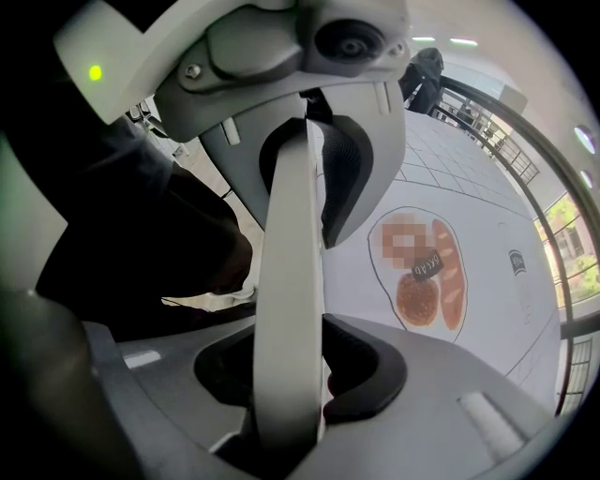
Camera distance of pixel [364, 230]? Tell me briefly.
Roughly 14.5 centimetres.
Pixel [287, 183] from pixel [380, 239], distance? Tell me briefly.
Close to 11.7 centimetres.
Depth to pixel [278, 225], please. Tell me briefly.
Estimated at 6.1 centimetres.
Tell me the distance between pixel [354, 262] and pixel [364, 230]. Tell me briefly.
roughly 3.9 centimetres
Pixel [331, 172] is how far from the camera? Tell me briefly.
9.0 centimetres.
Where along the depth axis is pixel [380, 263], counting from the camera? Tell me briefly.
Maybe 12.7 centimetres.
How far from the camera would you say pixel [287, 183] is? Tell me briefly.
Looks like 7.1 centimetres.
